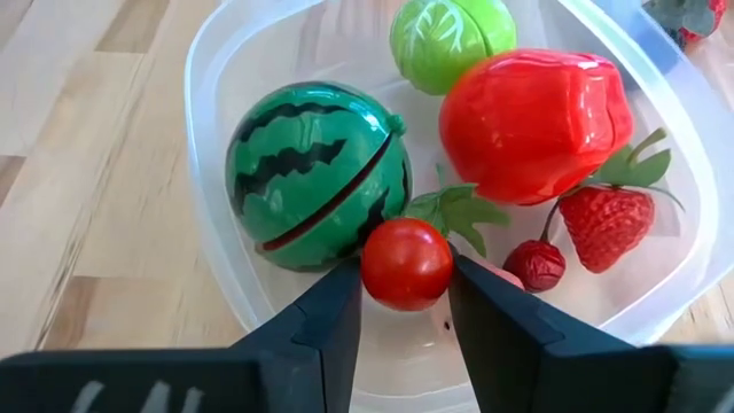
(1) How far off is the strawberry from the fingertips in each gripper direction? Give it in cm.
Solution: 7.1cm right, 0.4cm up, 2.7cm forward
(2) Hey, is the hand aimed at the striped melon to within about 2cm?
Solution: No
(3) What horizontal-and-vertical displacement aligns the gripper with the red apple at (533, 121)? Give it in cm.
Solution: 3.9cm right, 4.0cm up
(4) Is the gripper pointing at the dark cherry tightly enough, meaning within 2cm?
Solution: No
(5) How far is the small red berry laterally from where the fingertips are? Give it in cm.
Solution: 0.3cm left
